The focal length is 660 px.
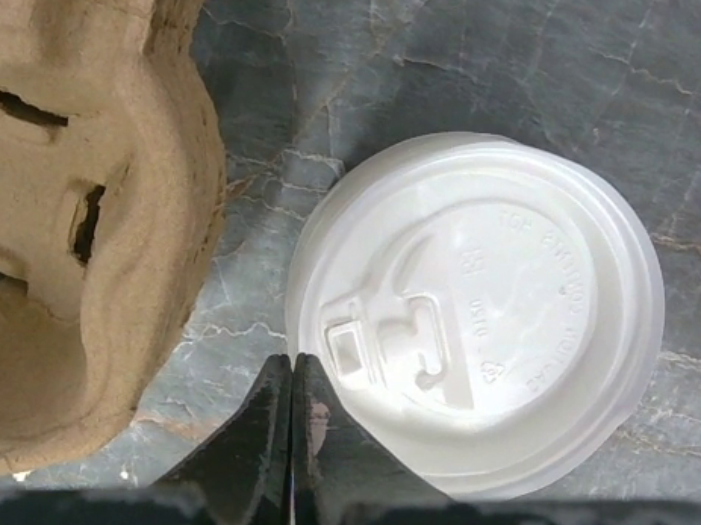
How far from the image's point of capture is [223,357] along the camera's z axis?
0.217 m

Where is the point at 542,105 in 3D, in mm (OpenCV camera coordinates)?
(55, -45, 194)

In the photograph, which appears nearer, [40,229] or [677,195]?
[40,229]

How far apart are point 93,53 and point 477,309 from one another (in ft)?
0.327

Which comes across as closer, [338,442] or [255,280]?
[338,442]

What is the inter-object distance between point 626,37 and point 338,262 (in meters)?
0.107

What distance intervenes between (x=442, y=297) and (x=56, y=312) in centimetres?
10.1

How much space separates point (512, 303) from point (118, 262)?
8.9 centimetres

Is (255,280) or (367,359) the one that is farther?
(255,280)

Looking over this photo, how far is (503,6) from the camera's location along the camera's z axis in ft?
0.610

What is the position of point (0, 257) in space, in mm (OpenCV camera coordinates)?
(-91, -1, 163)

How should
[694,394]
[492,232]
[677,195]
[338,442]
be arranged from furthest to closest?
1. [694,394]
2. [677,195]
3. [492,232]
4. [338,442]

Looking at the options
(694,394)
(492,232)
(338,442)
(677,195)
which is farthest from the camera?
(694,394)

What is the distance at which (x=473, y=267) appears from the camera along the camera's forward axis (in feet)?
0.503

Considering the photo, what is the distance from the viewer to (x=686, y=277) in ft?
0.694

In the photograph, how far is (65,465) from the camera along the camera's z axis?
229 millimetres

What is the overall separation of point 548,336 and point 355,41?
97 mm

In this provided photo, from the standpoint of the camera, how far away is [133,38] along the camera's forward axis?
4.51 inches

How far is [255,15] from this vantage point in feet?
0.605

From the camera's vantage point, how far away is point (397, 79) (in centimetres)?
19.1

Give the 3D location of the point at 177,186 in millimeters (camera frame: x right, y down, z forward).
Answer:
(-32, -14, 121)

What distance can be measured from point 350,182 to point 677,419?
145 mm

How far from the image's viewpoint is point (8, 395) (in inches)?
5.75
